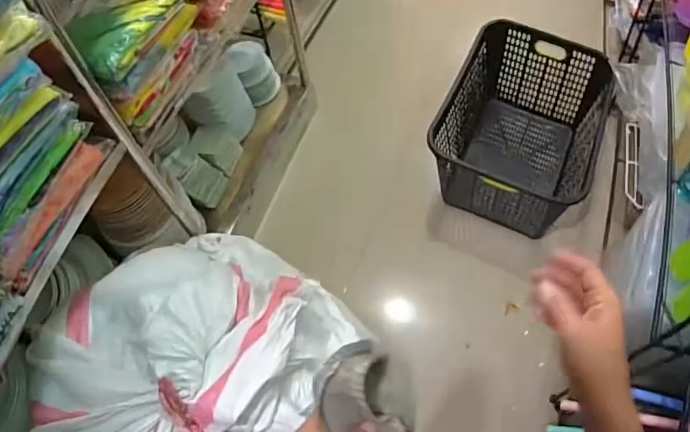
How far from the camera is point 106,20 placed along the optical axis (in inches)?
30.85

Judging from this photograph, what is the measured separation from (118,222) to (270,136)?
54.4 cm

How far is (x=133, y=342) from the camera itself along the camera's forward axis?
0.788m

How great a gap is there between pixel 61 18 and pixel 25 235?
44.4cm

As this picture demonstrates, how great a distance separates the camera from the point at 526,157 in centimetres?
157.7

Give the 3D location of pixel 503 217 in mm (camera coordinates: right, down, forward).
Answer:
(441, 8, 1399)

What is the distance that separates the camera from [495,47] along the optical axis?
1.525 m

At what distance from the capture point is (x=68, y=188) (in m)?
0.762

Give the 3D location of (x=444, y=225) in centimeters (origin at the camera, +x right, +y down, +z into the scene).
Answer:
(31.3, 3.2, 161.8)

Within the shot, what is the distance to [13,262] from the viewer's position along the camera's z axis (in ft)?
2.222

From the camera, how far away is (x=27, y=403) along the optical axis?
0.900 m

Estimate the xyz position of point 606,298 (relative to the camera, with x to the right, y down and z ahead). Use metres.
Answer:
(0.207, 0.069, 0.371)

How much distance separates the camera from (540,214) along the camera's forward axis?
130.5 cm

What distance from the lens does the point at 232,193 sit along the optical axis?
1.495 metres
